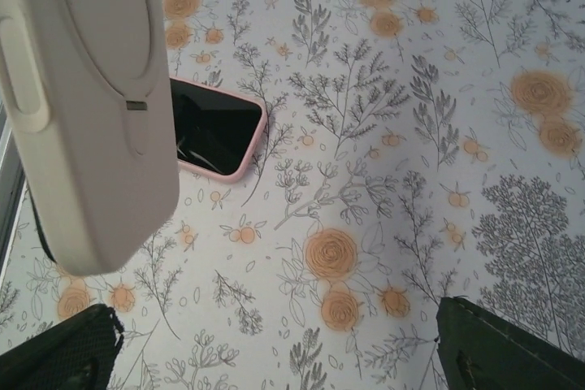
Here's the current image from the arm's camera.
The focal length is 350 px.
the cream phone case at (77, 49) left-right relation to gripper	Left
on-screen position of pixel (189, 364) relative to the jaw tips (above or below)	Below
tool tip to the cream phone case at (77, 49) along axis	1.8 centimetres
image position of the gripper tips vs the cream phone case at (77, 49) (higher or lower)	Lower
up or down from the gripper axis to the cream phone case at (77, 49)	Up
